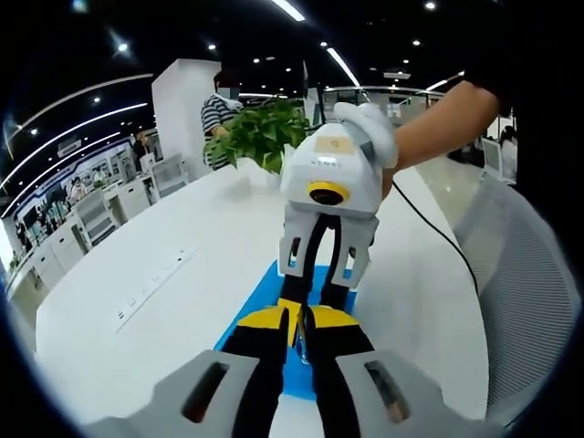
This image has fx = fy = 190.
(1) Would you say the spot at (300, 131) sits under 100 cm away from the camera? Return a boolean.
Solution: true
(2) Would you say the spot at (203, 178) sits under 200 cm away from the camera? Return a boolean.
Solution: true
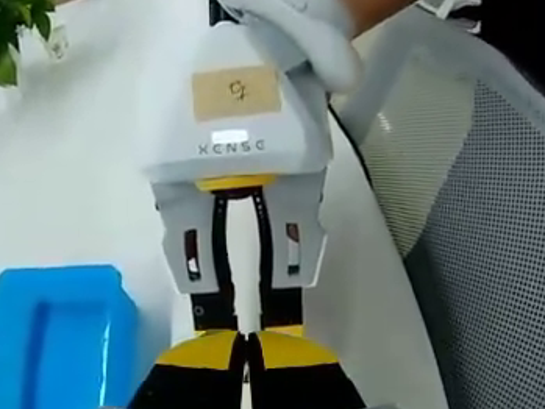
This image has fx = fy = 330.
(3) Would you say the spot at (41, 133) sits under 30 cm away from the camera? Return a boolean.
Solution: false
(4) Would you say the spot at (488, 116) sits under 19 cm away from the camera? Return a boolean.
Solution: false
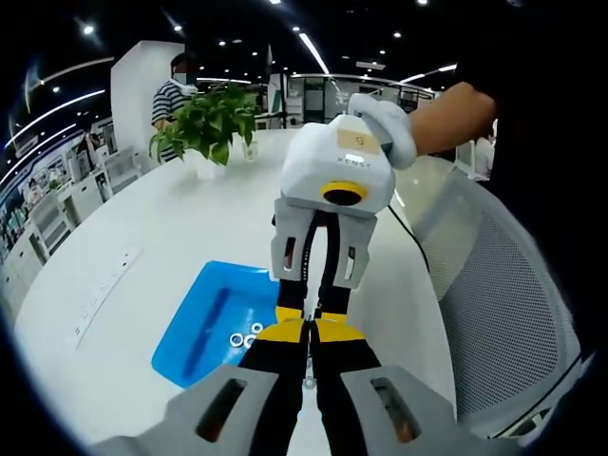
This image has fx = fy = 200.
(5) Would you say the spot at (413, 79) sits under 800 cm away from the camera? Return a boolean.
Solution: true
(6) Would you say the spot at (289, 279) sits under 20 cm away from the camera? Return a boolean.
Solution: true
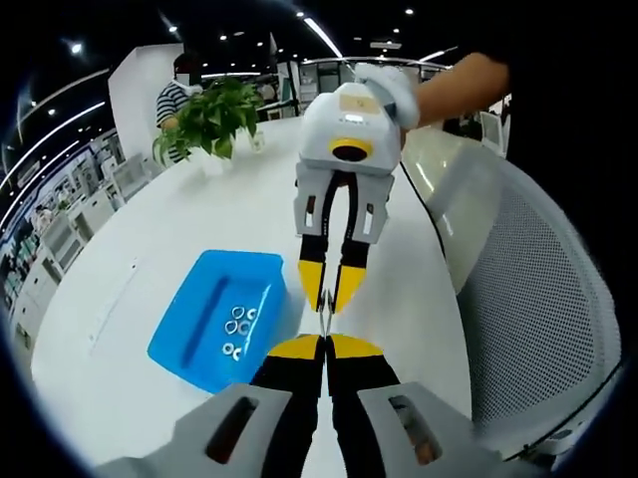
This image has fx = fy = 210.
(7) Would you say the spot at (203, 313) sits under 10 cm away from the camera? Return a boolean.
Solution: false
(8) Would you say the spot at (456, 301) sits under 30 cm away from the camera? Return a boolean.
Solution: true
